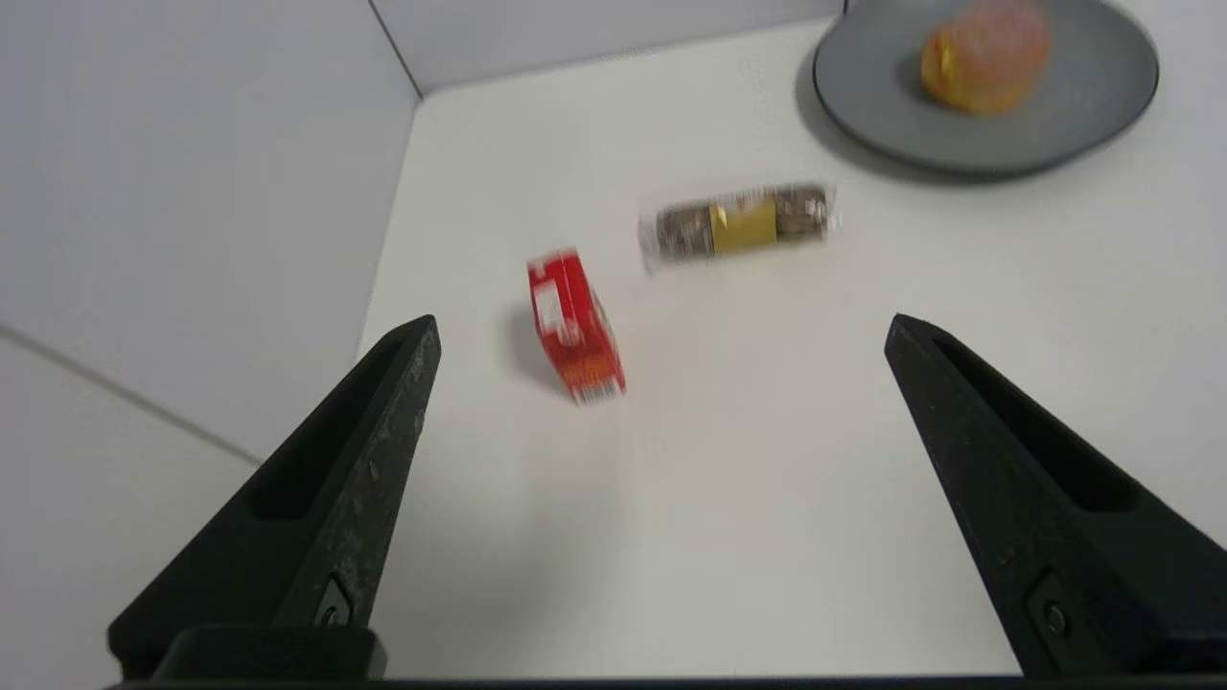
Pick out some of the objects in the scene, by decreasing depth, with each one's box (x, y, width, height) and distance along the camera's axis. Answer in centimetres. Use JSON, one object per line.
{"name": "gray plate", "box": [814, 0, 345, 175], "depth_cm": 43.2}
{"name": "wrapped snack bar", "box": [640, 183, 194, 82], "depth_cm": 40.6}
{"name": "red box", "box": [528, 248, 97, 155], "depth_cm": 32.3}

